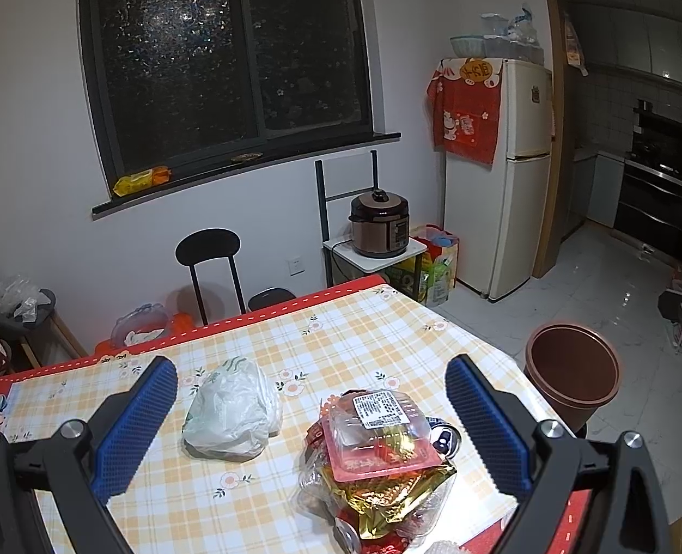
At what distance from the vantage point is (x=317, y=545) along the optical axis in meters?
0.34

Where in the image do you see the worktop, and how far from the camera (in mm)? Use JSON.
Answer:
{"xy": [258, 528], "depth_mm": 359}

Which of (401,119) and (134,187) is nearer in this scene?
(134,187)

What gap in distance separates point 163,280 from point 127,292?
18.2cm

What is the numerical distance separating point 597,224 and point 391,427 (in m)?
3.53

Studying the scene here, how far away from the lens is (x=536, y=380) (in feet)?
1.90

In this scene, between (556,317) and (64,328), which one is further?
(556,317)

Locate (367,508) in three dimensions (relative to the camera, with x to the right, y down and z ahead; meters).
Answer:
(0.036, 0.263, 0.315)

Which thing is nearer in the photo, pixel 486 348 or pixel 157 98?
pixel 486 348

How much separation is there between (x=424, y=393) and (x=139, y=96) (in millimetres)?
1491

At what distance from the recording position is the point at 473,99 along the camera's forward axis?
1.48 metres

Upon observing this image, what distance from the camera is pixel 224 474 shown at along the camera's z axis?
1.421 feet

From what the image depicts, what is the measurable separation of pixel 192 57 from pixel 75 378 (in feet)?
4.41

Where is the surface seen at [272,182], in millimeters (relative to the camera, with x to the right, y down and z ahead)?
(-317, -442, 1501)

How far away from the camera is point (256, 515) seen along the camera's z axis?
1.239 ft

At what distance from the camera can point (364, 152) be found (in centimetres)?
170.5

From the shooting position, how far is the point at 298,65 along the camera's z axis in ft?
4.76

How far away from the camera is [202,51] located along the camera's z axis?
1.15 meters
